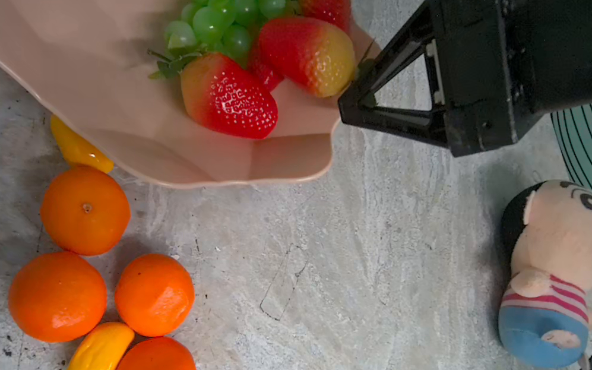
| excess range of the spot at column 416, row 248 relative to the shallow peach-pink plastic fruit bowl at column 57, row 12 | 12.9 cm |
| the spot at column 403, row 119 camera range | 22.9 cm |
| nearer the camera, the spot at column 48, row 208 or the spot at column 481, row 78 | The spot at column 481, row 78 |
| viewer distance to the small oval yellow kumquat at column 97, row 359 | 19.7 cm |
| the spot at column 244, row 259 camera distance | 27.5 cm |
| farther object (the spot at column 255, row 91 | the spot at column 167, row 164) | The spot at column 255, row 91 |
